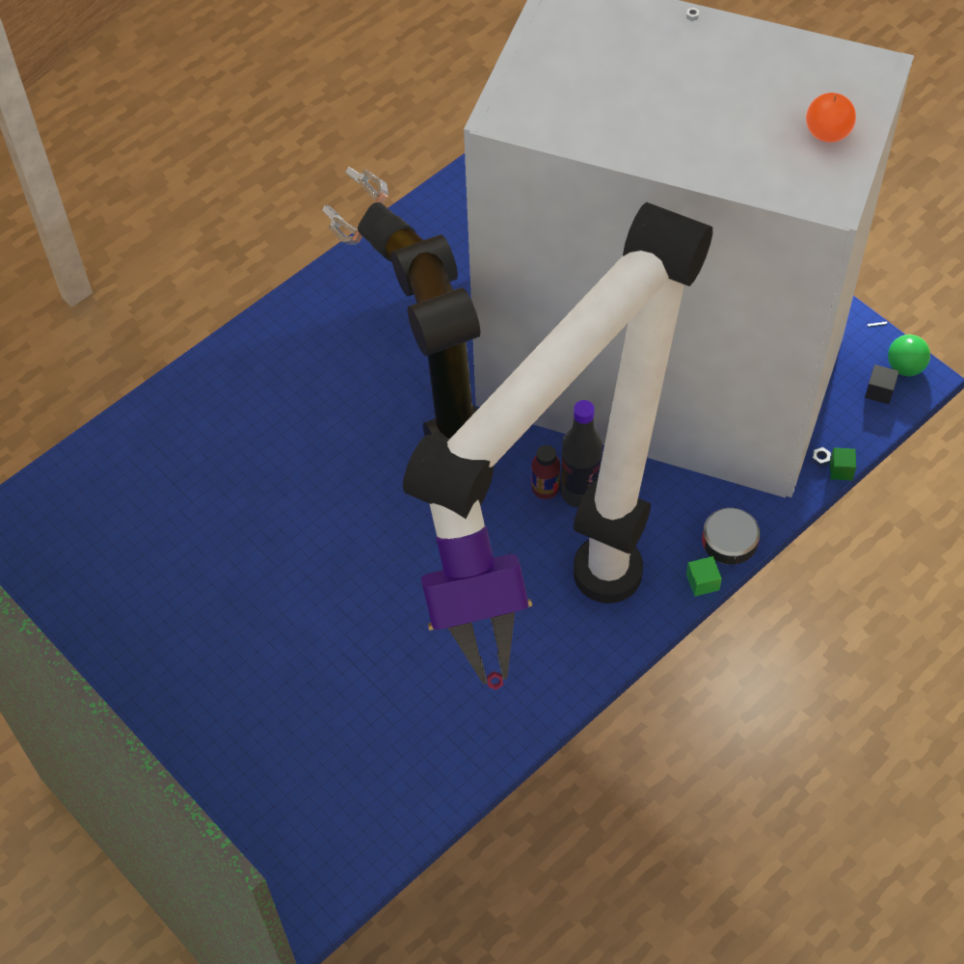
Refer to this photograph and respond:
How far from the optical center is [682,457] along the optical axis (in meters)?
2.782

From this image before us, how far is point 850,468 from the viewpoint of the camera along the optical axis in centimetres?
275.6

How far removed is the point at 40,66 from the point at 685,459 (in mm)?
2484

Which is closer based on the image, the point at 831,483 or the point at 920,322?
the point at 831,483

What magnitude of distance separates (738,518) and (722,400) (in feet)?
0.664

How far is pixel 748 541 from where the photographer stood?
2694 mm

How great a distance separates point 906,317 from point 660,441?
5.047ft

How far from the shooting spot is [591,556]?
2.638 m

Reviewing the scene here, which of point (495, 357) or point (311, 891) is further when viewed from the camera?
point (495, 357)

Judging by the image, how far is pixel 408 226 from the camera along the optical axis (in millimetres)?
2787

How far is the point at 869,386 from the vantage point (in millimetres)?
2839

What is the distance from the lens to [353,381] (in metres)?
2.907

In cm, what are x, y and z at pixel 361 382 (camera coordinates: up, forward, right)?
(16.2, 290.6, -19.7)

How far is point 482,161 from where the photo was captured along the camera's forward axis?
236.5 cm

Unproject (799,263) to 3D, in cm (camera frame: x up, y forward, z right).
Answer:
(28.2, 231.0, 41.1)

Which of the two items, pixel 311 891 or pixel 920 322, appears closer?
pixel 311 891

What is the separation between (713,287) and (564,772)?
4.611 ft
